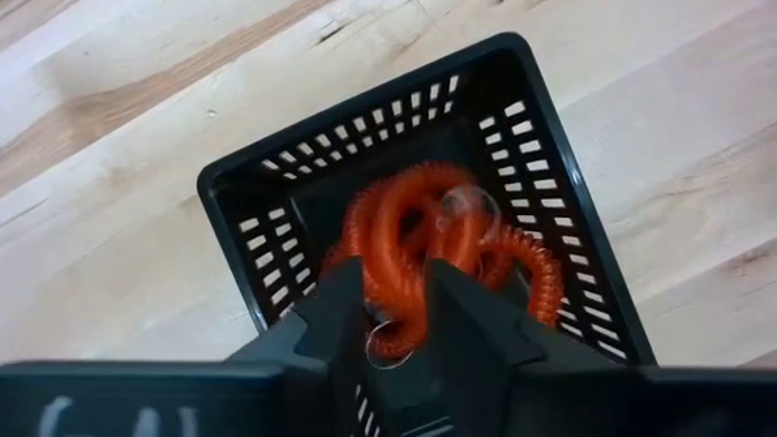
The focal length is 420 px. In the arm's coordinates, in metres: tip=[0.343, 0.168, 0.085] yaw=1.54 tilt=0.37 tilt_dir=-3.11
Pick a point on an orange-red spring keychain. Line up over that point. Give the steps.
Orange-red spring keychain: at (468, 240)
Where the gripper would land: (395, 264)
Gap right in the picture ≈ 0.025 m
Gap up in the picture ≈ 0.008 m
Picture right, in the arm's axes = (cos(yaw), sin(yaw)) = (cos(1.54), sin(1.54)) = (0.031, 1.000)
Picture up, in the arm's axes = (-sin(yaw), cos(yaw)) = (-1.000, 0.031)
Move = gap right · picture right + gap up · picture up = 0.025 · (0.031, 1.000) + 0.008 · (-1.000, 0.031) = (-0.007, 0.025) m
Target = tip + move = (0.343, 0.168) + (-0.007, 0.025) = (0.336, 0.193) m
Distance to move = √((-0.007)² + 0.025²) = 0.026 m
Lined up to begin with (within 0.02 m)? 0.026 ≥ 0.02, so no
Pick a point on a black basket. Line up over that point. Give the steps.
Black basket: at (466, 112)
Where the gripper would land: (395, 264)
Gap right in the picture ≈ 0.031 m
Gap up in the picture ≈ 0.060 m
Picture right, in the arm's axes = (cos(yaw), sin(yaw)) = (cos(1.54), sin(1.54)) = (0.031, 1.000)
Picture up, in the arm's axes = (-sin(yaw), cos(yaw)) = (-1.000, 0.031)
Move = gap right · picture right + gap up · picture up = 0.031 · (0.031, 1.000) + 0.060 · (-1.000, 0.031) = (-0.059, 0.033) m
Target = tip + move = (0.343, 0.168) + (-0.059, 0.033) = (0.284, 0.201) m
Distance to move = √((-0.059)² + 0.033²) = 0.068 m
Lined up to begin with (within 0.02 m)? 0.068 ≥ 0.02, so no
